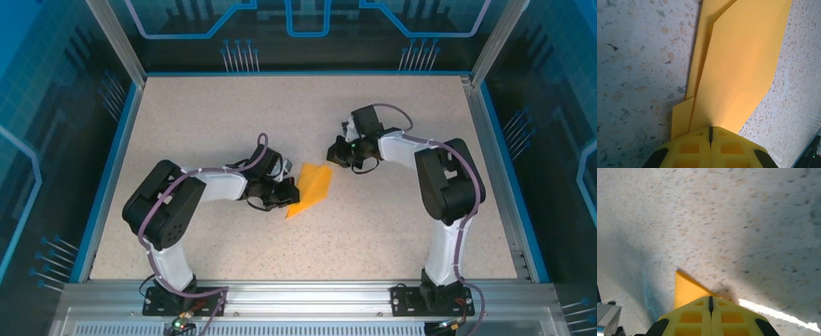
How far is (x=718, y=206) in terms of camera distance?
4.14 inches

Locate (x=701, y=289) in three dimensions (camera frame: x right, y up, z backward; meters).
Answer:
(-0.008, -0.034, -0.132)

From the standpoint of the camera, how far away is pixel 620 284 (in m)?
0.329

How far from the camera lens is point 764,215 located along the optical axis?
0.084 meters

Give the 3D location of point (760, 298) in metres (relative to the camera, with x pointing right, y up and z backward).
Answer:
(0.036, -0.032, -0.098)

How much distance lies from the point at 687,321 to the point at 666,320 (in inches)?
0.55

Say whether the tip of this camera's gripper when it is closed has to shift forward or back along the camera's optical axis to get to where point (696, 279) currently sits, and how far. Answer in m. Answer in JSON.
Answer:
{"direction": "forward", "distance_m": 0.046}

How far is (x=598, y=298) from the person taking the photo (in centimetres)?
56.4

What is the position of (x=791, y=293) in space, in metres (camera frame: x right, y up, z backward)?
(0.050, -0.024, -0.083)

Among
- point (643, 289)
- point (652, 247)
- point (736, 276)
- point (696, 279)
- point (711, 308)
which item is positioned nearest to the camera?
point (711, 308)

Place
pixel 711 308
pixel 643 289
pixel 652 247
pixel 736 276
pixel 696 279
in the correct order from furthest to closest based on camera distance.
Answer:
1. pixel 643 289
2. pixel 652 247
3. pixel 696 279
4. pixel 736 276
5. pixel 711 308

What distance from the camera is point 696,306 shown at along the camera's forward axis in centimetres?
7.5

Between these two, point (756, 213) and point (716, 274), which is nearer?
point (756, 213)

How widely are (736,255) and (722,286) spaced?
32 millimetres

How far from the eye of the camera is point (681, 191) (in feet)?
0.419

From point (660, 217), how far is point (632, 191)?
0.077 meters

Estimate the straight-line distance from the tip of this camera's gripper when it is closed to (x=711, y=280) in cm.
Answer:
3.4

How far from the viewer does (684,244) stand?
0.140m

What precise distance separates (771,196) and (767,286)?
0.189 ft

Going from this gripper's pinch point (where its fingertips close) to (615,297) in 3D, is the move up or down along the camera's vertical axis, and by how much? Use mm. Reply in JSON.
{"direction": "down", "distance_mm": 90}

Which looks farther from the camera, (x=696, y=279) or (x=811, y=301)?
(x=696, y=279)

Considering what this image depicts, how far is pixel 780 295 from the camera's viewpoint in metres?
0.088

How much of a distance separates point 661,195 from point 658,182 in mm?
14

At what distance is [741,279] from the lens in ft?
0.342

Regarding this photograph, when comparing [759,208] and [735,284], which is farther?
[735,284]

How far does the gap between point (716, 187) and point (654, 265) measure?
0.139 meters

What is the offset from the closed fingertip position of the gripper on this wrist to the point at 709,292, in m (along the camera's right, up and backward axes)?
(-0.001, -0.002, -0.036)
